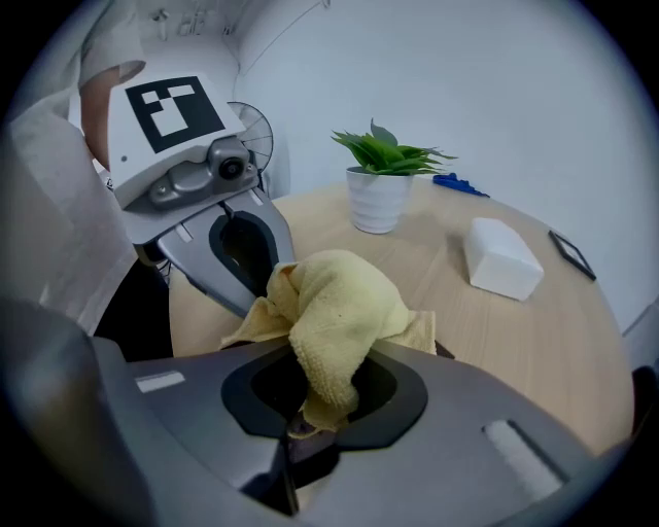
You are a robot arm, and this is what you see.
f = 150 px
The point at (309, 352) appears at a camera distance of 67mm.
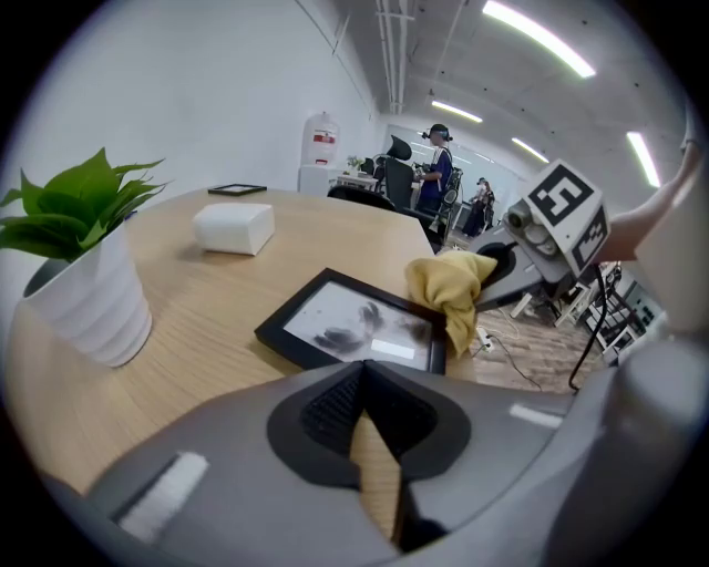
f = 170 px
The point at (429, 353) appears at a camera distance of 136mm.
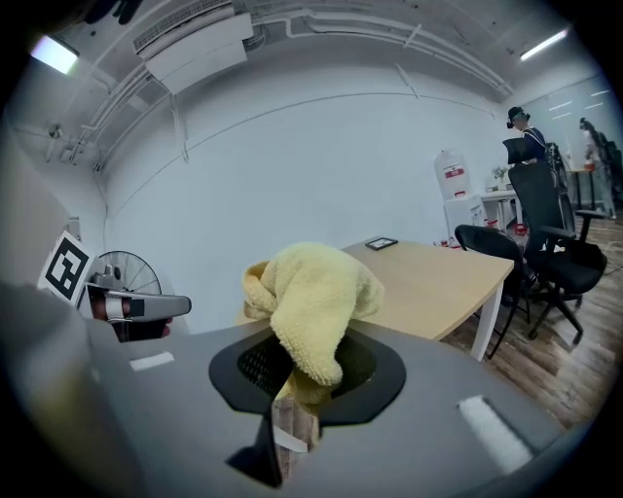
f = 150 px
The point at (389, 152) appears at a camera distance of 1177mm.
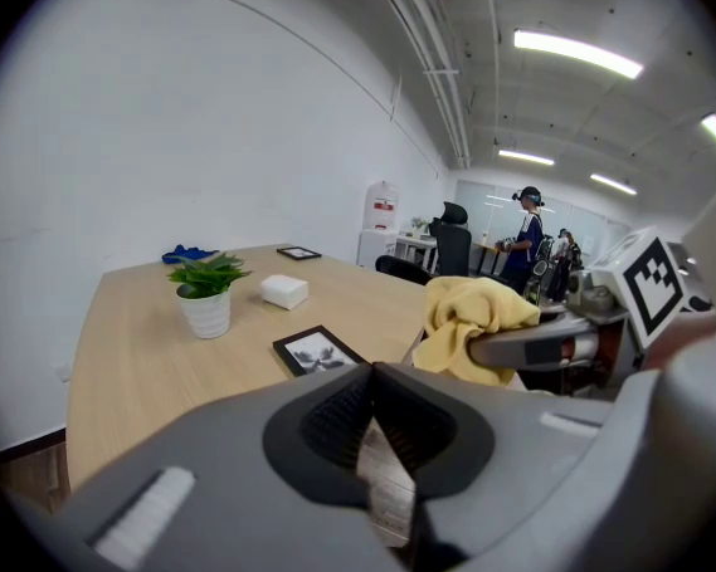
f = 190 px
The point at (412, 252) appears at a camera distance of 3432mm.
